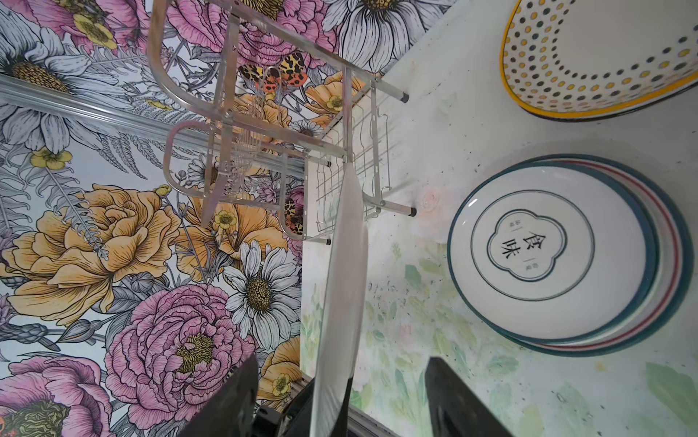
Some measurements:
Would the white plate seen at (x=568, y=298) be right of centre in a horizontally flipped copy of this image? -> no
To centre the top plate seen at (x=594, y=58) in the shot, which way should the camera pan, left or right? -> right
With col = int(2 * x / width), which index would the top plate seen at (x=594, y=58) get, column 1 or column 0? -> column 1
